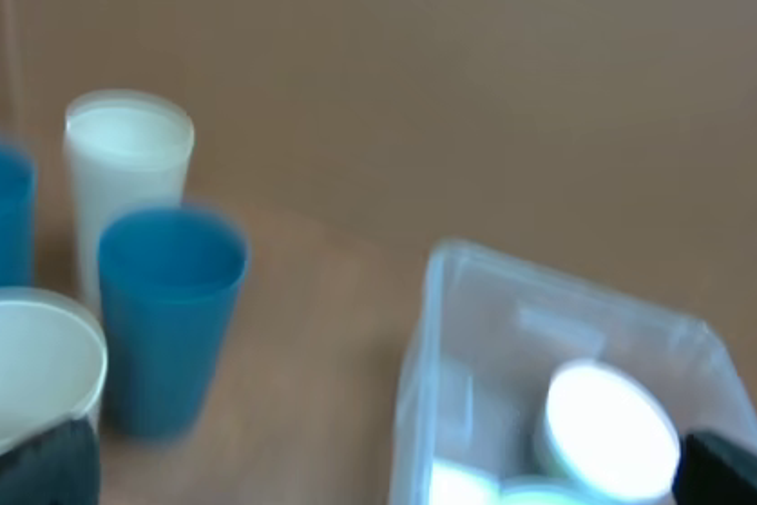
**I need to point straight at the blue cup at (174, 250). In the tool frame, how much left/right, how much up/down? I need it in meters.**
left by 0.153 meters and down by 0.115 meters

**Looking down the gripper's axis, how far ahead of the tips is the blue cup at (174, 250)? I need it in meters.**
about 0.296 meters

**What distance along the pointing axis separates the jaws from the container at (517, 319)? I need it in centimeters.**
about 37.3 centimeters

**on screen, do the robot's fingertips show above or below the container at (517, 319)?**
below

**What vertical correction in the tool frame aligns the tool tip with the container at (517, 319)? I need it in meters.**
down by 0.223 meters

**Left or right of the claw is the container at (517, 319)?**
right

